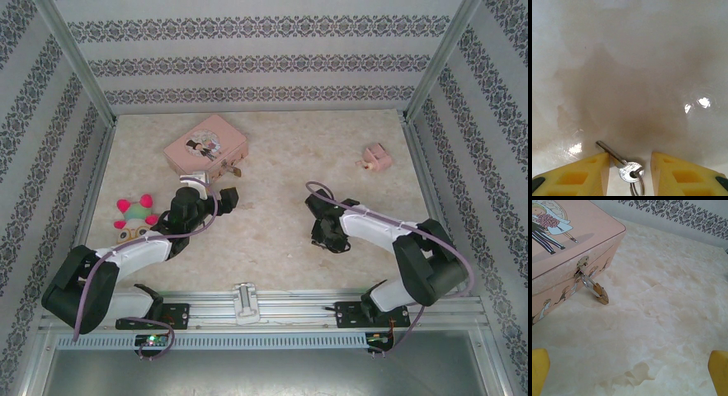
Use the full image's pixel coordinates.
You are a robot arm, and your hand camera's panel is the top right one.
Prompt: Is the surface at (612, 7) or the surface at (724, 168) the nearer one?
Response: Pretty sure it's the surface at (612, 7).

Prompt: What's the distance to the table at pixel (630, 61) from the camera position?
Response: Around 7.4 cm.

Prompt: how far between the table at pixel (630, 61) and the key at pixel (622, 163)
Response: The distance is about 5.7 cm.

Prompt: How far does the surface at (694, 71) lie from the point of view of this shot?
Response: Depth: 7.4 cm.

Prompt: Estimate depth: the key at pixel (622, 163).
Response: Depth: 9.1 cm.

